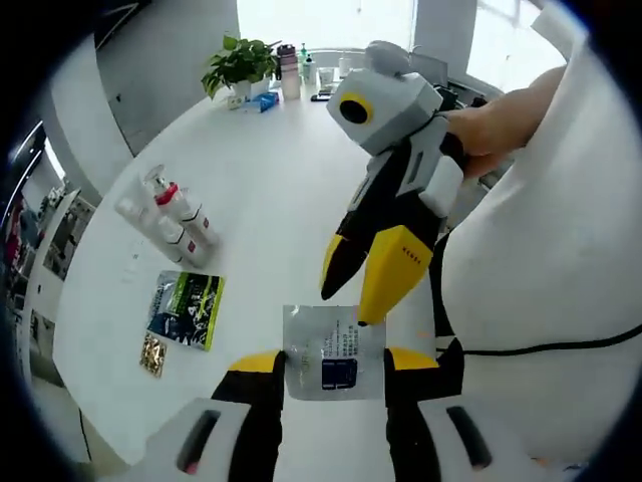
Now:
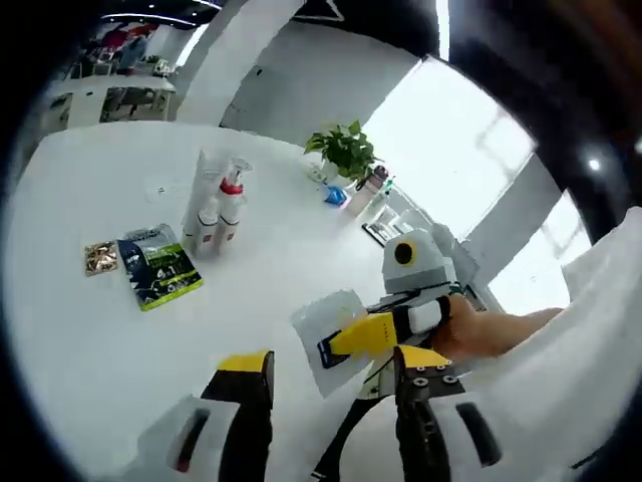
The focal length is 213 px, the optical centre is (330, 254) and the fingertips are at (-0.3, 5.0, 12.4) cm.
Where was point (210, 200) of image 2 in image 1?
[161, 223]
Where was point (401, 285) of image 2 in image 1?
[380, 143]
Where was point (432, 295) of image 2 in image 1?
[433, 146]
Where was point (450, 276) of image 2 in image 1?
[432, 104]
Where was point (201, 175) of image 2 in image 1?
[137, 220]
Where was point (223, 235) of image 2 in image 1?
[199, 229]
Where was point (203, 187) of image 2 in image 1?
[148, 222]
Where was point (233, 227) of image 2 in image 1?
[199, 215]
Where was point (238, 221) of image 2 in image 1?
[198, 207]
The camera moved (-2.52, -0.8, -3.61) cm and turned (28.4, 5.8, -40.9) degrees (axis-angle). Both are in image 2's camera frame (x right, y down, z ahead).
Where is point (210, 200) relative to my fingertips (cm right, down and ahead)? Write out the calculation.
Same point in image 1: (161, 223)
Lens distortion: large, but it has little effect on this depth
Corrected for the turn = (161, 223) rotated by (-28.4, -5.8, 40.9) degrees = (168, 210)
Parallax in x = 168 - 210 = -42 px
Pixels from centre = 168 - 330 = -162 px
Depth = (focal length * move right - pixels from centre * move ahead) / parallax = (213 * (-2.52) - (-162) * (-3.61)) / (-42) = (-536.76 - 584.82) / (-42) = -1121.58 / (-42) = 26.7 cm
Right of the camera: about -17.5 cm
Down from the camera: about -7.9 cm
Offset = (right, down, depth) - fingertips = (-17.5, -7.9, 26.7) - (-0.3, 5.0, 12.4) = (-17.2, -12.9, 14.3) cm
Would the fingertips close on that exact spot? no
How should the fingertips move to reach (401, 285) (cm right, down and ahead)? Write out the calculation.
Same point in image 1: (380, 143)
Lens distortion: too large to triangulate
Estimated depth: about 20.7 cm
Right of the camera: about 7.3 cm
Down from the camera: about 3.2 cm
Offset = (right, down, depth) - fingertips = (7.3, 3.2, 20.7) - (-0.3, 5.0, 12.4) = (7.6, -1.8, 8.3) cm
Would the fingertips close on that exact spot? no
